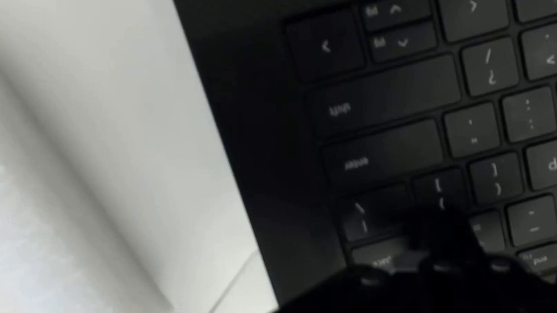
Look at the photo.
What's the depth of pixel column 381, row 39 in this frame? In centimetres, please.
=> Its depth is about 15.2 cm.
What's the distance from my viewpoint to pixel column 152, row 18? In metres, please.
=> 0.159 m.
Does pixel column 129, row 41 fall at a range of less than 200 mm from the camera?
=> yep
